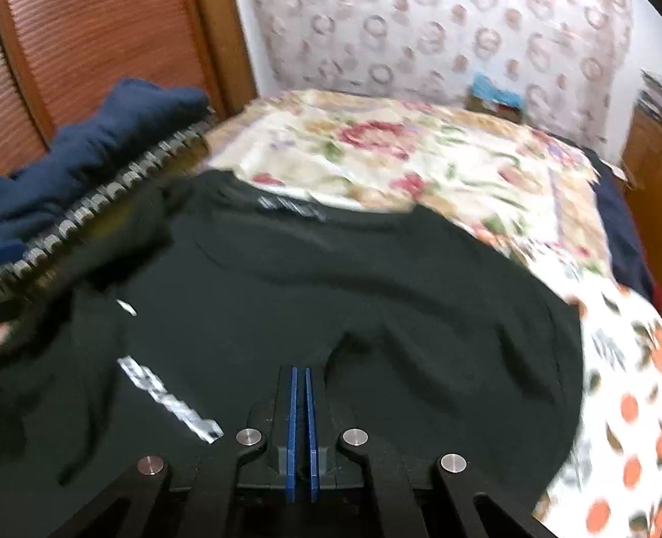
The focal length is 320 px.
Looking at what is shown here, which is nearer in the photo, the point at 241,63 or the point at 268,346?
the point at 268,346

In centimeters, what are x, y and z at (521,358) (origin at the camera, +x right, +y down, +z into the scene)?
(9.4, 4.1, 13.1)

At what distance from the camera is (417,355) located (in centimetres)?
13.9

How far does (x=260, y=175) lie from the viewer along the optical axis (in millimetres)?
704

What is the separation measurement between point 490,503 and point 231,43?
6.550ft

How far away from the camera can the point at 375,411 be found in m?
0.12

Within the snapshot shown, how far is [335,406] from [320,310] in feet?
0.27

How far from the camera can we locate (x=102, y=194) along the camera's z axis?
20.9cm

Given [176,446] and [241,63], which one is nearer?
[176,446]

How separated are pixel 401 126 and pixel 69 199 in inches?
36.16

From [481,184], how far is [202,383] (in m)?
0.73

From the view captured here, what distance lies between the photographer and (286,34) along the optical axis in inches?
59.13

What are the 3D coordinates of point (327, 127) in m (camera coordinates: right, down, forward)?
(-0.003, -0.430, 0.908)

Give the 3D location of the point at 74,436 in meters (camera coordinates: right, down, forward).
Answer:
(-0.134, 0.087, 0.110)

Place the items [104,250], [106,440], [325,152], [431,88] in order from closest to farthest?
[106,440], [104,250], [325,152], [431,88]

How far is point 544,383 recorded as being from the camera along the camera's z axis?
120mm

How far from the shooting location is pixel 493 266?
0.17 m

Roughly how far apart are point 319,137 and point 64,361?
2.765 ft

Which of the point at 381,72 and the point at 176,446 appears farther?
the point at 381,72

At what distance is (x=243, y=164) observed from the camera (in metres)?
0.75

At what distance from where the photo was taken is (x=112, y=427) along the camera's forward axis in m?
0.12

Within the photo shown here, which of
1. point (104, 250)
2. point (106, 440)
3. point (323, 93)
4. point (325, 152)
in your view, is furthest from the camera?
point (323, 93)

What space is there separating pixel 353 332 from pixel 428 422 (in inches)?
2.24
